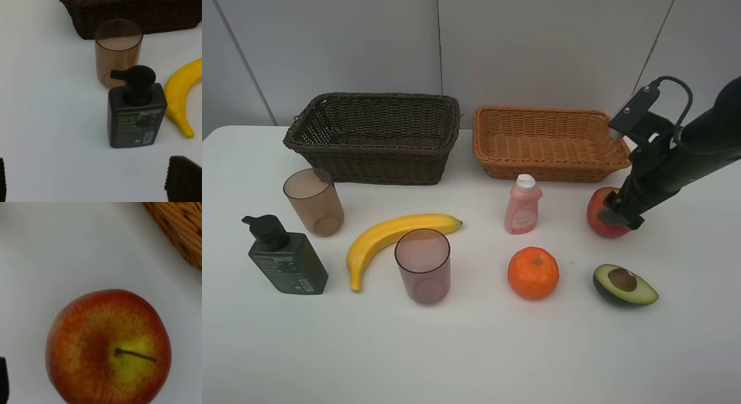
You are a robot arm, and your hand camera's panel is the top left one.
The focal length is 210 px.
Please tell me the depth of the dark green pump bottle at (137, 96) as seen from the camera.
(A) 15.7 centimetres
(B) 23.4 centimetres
(B)
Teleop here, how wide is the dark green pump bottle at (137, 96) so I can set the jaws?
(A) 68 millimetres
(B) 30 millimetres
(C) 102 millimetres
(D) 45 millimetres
(A)
